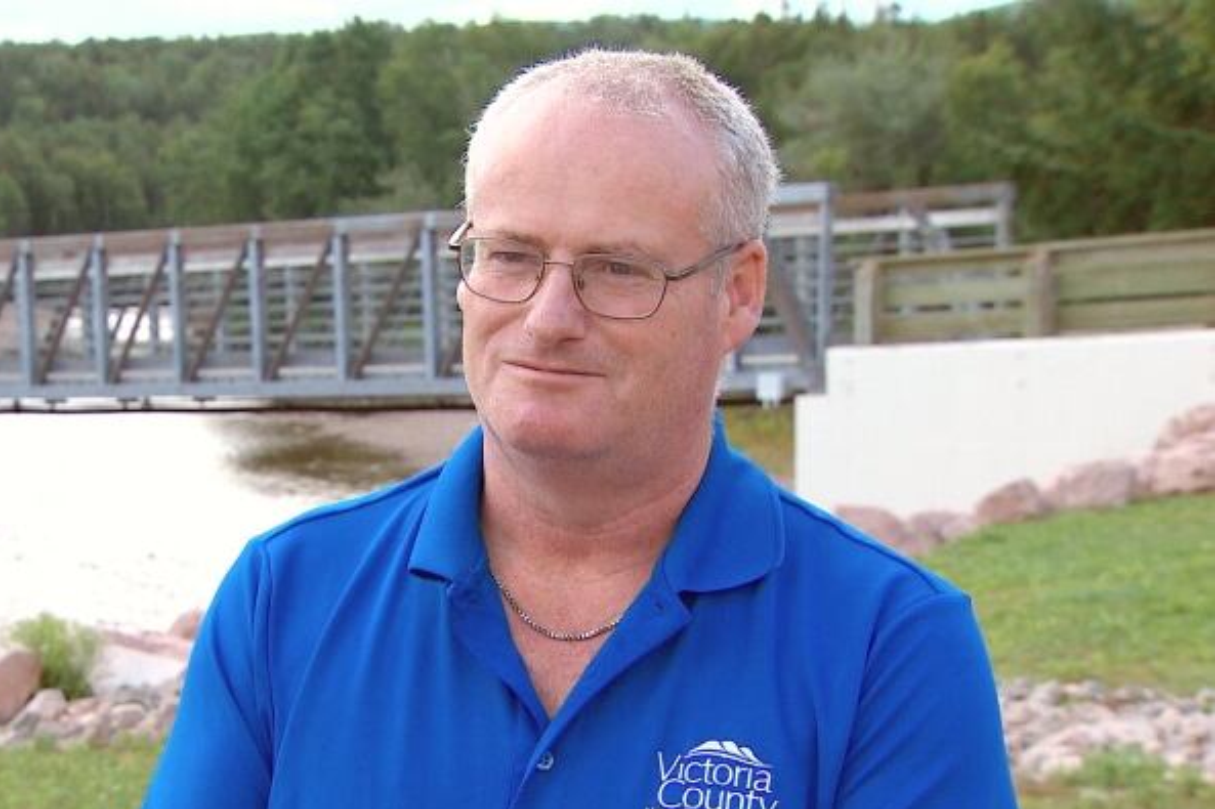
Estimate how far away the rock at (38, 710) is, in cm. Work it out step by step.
Opposite edges: (13, 734), (61, 692)
Actual span ≈ 34.1 cm
Span in pixels = √((61 - 13)² + (734 - 692)²) = 64 px
Focal length ≈ 1680 px
Depth = focal length × actual span / span in pixels = 1680 × 34.1 / 64 = 895.1 cm
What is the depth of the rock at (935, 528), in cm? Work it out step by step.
Opposite edges: (908, 523), (970, 523)
Actual span ≈ 40.3 cm
Span in pixels = 970 - 908 = 62 px
Depth = focal length × actual span / span in pixels = 1680 × 40.3 / 62 = 1092.0 cm
